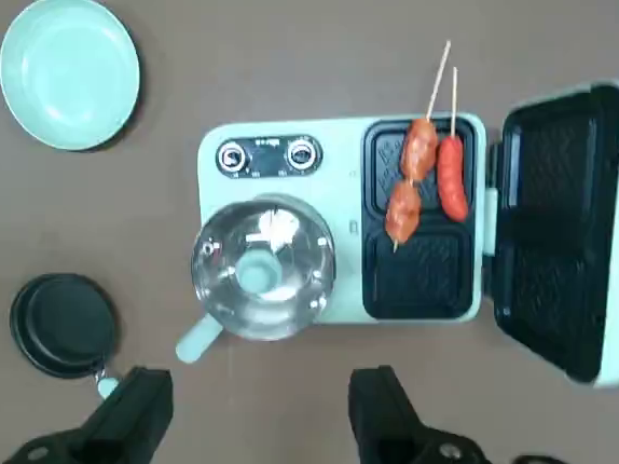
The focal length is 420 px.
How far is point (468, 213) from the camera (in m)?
0.50
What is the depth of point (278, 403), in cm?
62.3
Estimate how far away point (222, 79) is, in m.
0.56
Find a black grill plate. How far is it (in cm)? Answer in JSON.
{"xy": [421, 273], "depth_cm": 52.2}
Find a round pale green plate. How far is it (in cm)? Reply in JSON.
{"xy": [70, 73], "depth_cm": 57.1}
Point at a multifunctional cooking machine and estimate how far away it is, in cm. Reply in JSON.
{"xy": [341, 223], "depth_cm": 52.3}
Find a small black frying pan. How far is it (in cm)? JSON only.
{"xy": [64, 324], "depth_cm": 62.7}
